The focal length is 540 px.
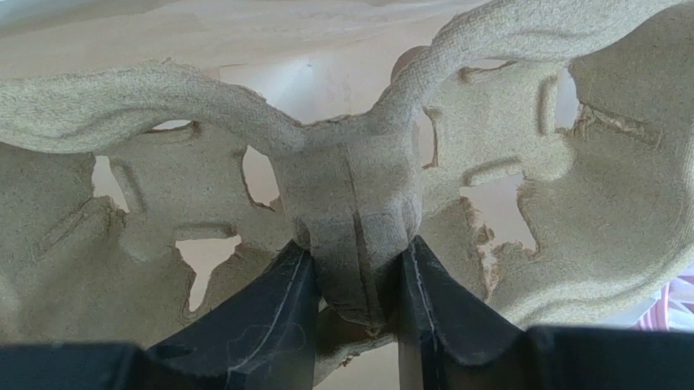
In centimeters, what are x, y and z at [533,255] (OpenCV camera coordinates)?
(5.6, 1.8, 16.4)

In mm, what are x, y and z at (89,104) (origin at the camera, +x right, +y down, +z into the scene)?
(-48, -17, 102)

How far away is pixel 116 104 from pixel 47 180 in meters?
0.06

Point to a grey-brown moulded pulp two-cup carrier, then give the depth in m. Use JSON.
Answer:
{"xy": [606, 131], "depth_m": 0.160}

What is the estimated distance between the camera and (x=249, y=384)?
5.4cm

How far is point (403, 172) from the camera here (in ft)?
0.38

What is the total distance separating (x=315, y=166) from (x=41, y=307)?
90 mm

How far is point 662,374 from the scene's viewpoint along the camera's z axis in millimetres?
33

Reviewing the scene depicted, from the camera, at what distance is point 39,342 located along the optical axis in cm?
14.3

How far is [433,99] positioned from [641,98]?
5.6 cm

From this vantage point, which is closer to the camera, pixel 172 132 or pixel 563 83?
pixel 172 132

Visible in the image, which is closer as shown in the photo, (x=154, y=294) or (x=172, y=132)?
(x=172, y=132)

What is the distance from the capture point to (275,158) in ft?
0.36

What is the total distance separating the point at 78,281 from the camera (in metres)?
0.15

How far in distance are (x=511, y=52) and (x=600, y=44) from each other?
2.1 cm

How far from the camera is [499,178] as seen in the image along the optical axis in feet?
0.58

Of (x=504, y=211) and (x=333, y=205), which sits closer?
(x=333, y=205)

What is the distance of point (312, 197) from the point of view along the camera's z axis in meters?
0.12
